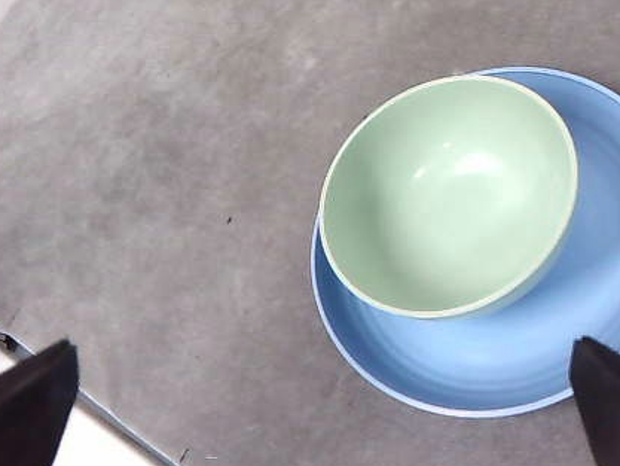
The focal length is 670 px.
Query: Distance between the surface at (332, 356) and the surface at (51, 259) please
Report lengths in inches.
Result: 11 inches
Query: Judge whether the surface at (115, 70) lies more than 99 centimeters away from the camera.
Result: No
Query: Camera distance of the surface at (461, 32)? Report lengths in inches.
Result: 18 inches
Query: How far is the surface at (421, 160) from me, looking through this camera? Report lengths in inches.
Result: 16 inches
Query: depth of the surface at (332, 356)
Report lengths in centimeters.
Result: 40 centimeters
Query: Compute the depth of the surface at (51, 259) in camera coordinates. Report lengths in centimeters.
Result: 56 centimeters
